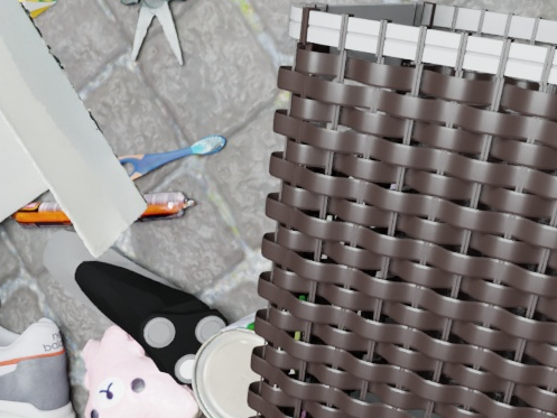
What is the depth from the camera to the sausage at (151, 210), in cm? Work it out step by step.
Opposite edges: (13, 217), (195, 202)
True size across the view: about 13.1 cm
Size in the image = sqrt((195 - 13)^2 + (217 - 202)^2) = 183 px
Focal length: about 1030 px
Distance from the camera = focal length * true size / size in the image = 1030 * 13.1 / 183 = 73.7 cm
